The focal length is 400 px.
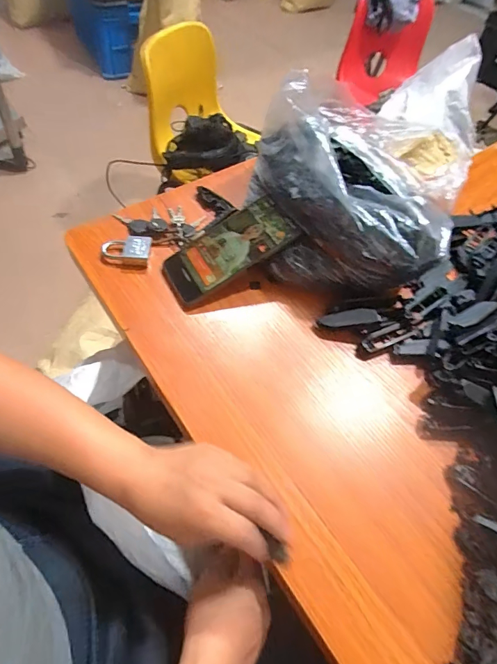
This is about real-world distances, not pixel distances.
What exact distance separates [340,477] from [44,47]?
2738 millimetres

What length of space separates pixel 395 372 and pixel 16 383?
1.261ft

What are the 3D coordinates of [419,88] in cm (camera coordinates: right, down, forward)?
(60.3, -86.3, 134.8)

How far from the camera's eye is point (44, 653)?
0.293m

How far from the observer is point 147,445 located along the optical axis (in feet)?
1.199

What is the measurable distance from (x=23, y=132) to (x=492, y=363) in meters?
1.831

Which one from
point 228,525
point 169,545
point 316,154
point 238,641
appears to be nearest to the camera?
point 228,525

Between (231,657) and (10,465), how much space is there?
267 mm

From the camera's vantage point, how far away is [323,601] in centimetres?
34.9

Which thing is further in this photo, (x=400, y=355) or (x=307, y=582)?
(x=400, y=355)

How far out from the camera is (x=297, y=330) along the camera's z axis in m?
0.479

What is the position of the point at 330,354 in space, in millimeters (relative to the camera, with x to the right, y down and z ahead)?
(94, 23, 471)

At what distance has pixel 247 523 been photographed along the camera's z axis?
0.321 meters

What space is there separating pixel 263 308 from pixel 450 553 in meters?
0.289

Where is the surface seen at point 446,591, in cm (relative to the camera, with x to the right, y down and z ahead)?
(16.2, 21.0, 36.4)

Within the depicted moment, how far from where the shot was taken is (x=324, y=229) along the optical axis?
1.488ft

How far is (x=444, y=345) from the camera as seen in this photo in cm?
45.6

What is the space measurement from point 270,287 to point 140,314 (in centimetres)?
16.3

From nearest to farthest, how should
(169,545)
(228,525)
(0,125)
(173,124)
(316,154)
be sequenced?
(228,525), (169,545), (316,154), (173,124), (0,125)

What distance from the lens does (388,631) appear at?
34.5cm

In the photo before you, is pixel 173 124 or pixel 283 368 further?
pixel 173 124

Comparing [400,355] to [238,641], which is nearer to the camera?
[238,641]

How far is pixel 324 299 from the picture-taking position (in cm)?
48.7
